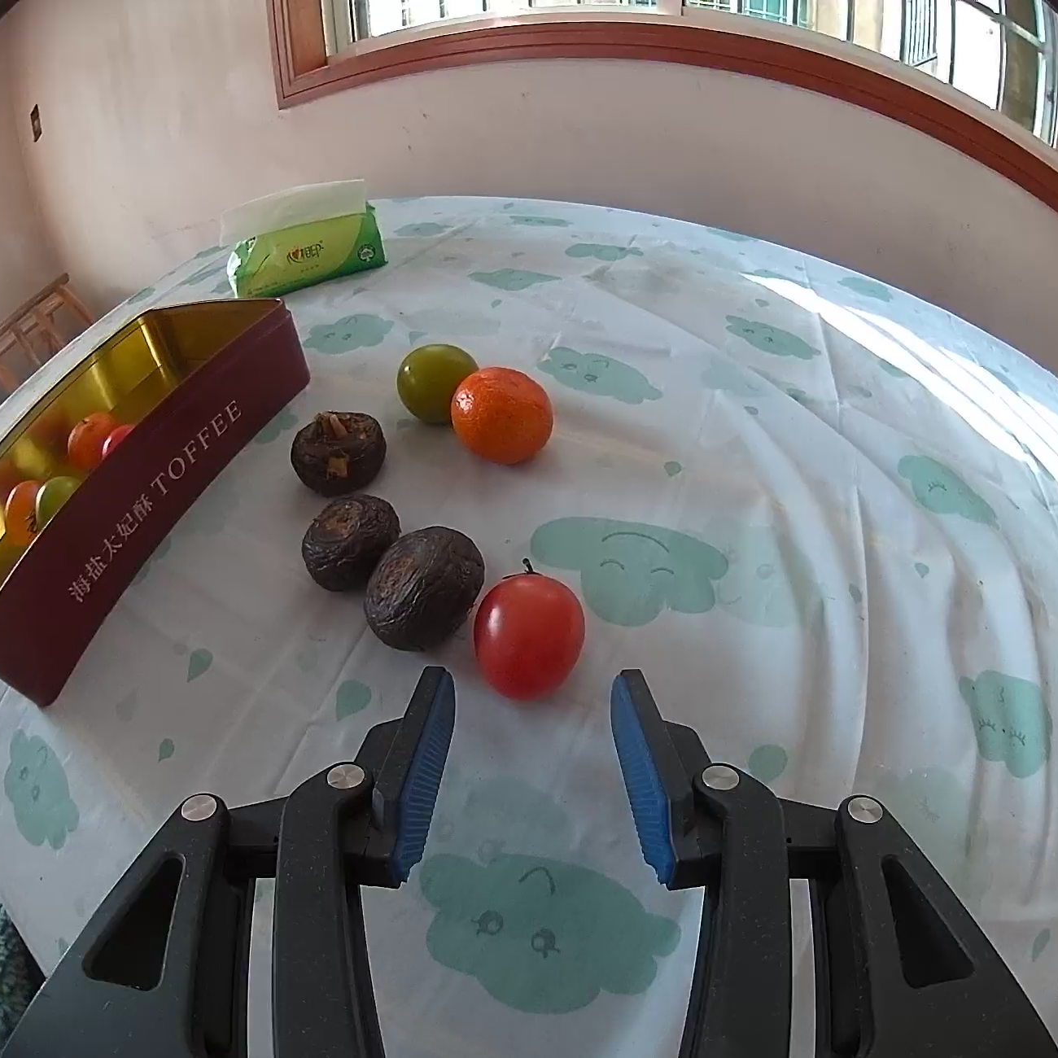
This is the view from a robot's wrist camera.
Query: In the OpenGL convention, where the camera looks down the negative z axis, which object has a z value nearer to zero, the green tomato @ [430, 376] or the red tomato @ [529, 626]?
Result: the red tomato
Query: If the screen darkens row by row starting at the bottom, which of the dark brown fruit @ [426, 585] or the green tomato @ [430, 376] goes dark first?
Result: the dark brown fruit
